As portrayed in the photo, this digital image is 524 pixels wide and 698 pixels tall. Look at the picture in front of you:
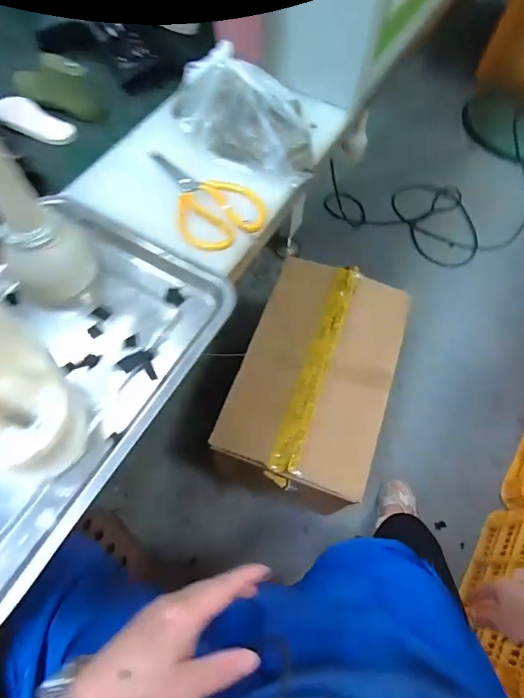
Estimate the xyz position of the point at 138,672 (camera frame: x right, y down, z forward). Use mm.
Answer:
(-75, 197, 259)

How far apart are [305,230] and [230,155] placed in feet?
3.09

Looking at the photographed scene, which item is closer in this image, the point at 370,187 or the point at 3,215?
the point at 3,215

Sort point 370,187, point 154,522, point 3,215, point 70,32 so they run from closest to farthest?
point 3,215 → point 70,32 → point 154,522 → point 370,187

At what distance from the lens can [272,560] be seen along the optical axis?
1.09m

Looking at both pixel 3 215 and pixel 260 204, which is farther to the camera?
pixel 260 204

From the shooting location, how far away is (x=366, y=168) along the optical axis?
5.417ft

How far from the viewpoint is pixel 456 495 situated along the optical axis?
1430 mm

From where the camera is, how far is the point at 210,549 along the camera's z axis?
43.01 inches

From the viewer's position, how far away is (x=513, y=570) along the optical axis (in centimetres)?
90.3

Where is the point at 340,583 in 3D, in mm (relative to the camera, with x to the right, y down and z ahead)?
(103, 308, 555)

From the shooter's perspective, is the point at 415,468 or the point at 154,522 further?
the point at 415,468

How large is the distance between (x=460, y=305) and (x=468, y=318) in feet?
0.17

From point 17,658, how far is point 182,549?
67.5 centimetres

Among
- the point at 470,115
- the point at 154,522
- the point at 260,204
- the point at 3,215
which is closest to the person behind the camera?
the point at 3,215

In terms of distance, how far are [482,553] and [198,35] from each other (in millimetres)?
1302

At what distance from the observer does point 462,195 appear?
1606 mm

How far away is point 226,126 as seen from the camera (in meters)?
0.56

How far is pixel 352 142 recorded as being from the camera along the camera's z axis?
1.62 meters

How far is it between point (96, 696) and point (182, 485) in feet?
2.93

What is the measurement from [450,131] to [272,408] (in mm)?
1359

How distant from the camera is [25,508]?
0.38 metres

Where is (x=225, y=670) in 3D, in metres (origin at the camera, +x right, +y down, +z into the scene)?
(-0.025, 0.213, 0.281)
